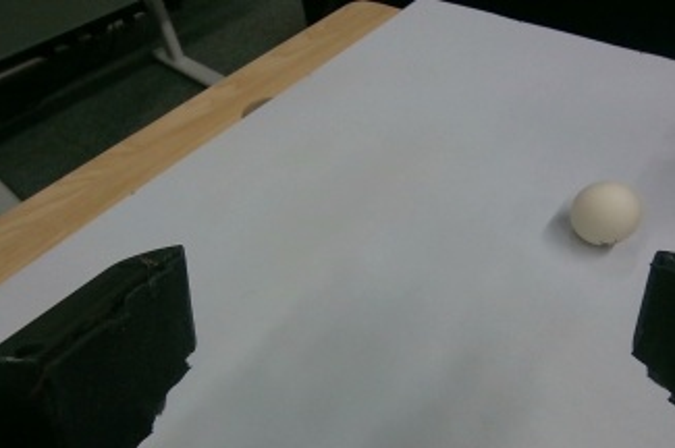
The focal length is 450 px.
**Question:** How far should the jaws open to grab the ball?
1: 19.1 centimeters 2: 41.7 centimeters 3: 4.0 centimeters 4: 8.8 centimeters
**Answer:** 3: 4.0 centimeters

**Question:** Can you tell how far the ball is from the camera?
1: 26.5 centimeters 2: 52.0 centimeters
**Answer:** 1: 26.5 centimeters

